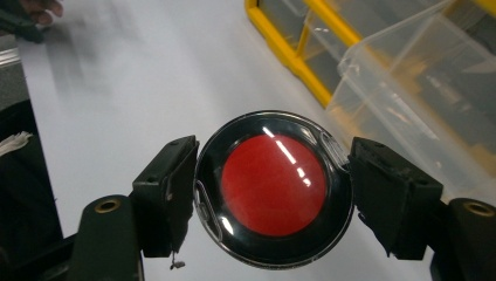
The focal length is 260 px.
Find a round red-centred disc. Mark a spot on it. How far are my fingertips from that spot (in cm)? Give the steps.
Where the fingertips would meet: at (267, 155), depth: about 11.2 cm
Round red-centred disc: at (274, 189), depth: about 8.0 cm
Forward = object depth - fingertip depth = 8.0 - 11.2 = -3.2 cm
Right of the fingertips: about 0.0 cm
Down from the fingertips: about 0.9 cm
Total distance = sqrt(forward^2 + right^2 + down^2) = sqrt((-3.2)^2 + 0.0^2 + 0.9^2) = 3.3 cm
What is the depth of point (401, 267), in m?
0.278
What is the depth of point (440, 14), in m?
0.174
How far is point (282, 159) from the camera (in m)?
0.085
